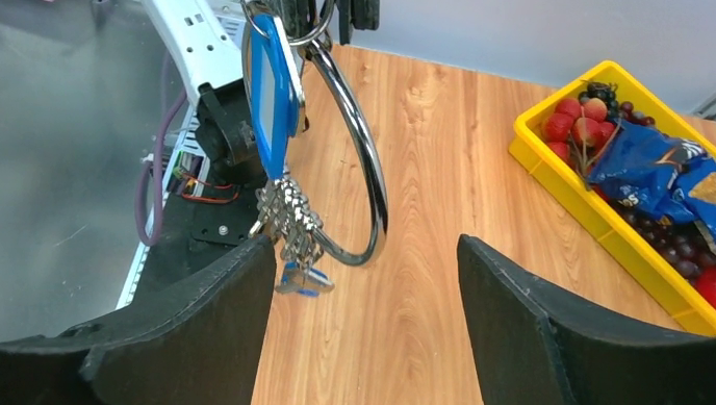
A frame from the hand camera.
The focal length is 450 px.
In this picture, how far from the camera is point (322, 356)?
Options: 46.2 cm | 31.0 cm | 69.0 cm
46.2 cm
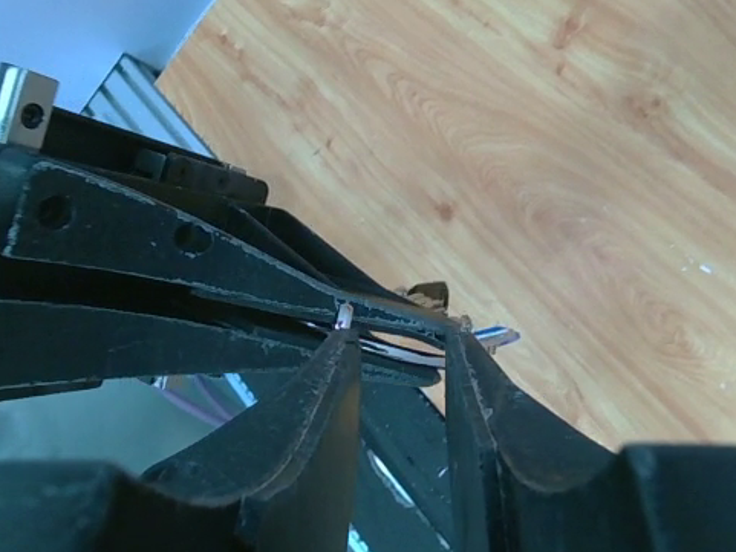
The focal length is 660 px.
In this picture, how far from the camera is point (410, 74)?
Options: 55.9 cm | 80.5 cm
55.9 cm
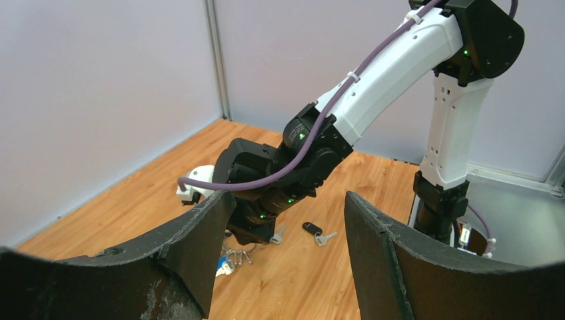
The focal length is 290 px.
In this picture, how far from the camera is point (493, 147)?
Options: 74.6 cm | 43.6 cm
74.6 cm
